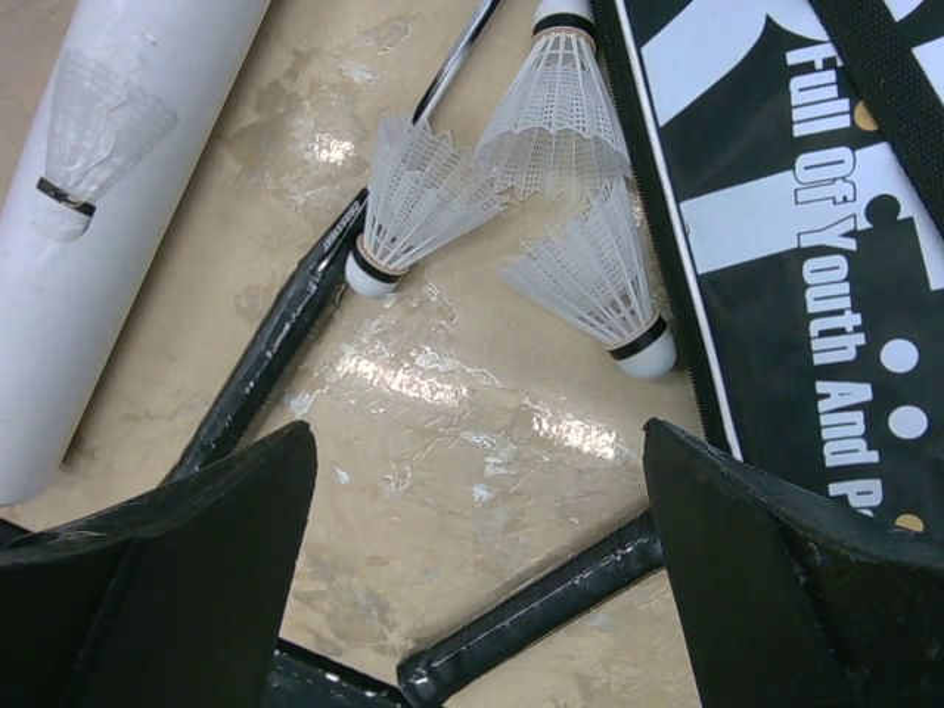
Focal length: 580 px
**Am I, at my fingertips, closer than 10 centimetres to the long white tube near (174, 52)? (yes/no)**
No.

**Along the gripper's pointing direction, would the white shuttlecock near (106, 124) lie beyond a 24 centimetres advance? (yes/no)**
No.

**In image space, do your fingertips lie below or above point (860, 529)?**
Above.

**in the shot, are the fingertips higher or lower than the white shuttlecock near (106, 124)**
Lower.

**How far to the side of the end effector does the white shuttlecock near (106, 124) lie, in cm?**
Left by 16.6 centimetres.

